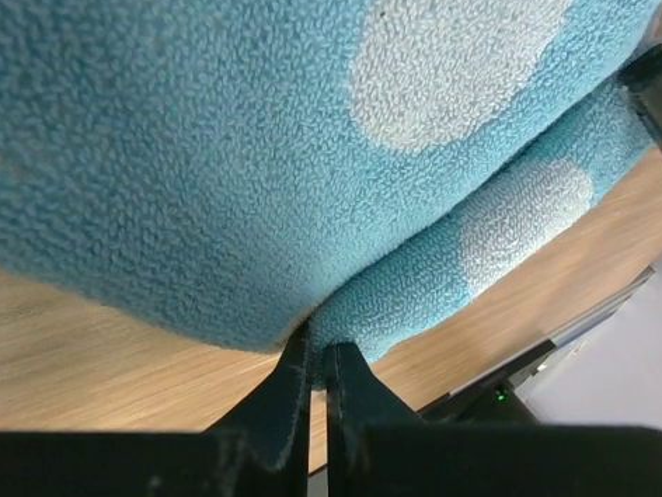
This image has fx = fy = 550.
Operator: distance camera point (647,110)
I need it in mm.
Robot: About 136 millimeters.
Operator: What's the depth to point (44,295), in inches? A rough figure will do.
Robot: About 4 inches.
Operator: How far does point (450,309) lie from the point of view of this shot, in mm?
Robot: About 140 millimeters.
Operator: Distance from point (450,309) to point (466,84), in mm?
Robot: About 62 millimeters.
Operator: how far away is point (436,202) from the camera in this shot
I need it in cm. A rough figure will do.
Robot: About 12 centimeters.
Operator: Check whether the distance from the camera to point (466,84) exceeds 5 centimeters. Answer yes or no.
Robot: Yes.
